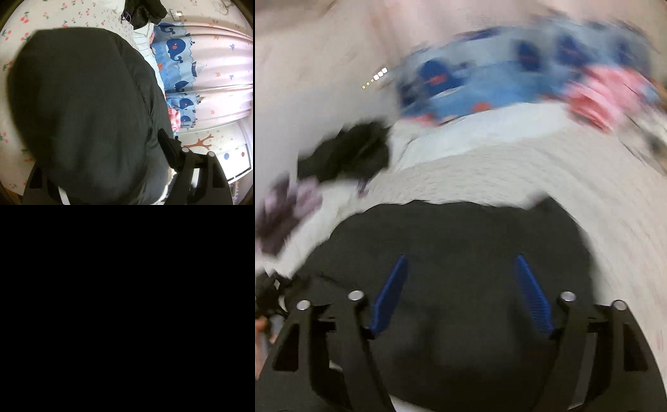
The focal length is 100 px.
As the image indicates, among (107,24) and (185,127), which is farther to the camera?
(185,127)

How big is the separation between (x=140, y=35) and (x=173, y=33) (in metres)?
0.432

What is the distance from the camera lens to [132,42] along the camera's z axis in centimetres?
47.6

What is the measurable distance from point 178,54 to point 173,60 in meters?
0.095

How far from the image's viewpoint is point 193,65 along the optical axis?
879 millimetres

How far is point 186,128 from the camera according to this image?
5.299ft

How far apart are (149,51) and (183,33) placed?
48.4 centimetres

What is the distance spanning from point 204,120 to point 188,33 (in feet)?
4.543

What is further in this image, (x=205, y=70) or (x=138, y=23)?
(x=205, y=70)

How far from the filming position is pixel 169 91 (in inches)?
46.99

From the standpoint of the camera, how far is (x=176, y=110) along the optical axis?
1.150 metres

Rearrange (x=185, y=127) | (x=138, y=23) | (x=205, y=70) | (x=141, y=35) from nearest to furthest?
(x=138, y=23) → (x=141, y=35) → (x=205, y=70) → (x=185, y=127)

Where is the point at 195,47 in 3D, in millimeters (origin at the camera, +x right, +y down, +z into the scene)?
(752, -612, 733)

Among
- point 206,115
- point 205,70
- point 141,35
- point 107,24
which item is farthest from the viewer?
point 206,115

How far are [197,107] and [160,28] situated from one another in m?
1.145

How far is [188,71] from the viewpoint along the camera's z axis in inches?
37.03

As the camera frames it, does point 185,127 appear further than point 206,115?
Yes

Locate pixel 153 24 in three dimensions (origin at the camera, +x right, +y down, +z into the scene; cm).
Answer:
(23.5, -69.8, 64.1)

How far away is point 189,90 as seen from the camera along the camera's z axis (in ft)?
3.643

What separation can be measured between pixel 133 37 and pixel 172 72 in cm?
68.6

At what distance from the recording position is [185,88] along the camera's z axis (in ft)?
3.637

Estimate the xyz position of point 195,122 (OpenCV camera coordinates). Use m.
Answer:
(1.195, 0.345, 1.362)

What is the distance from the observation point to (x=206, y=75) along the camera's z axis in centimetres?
88.5
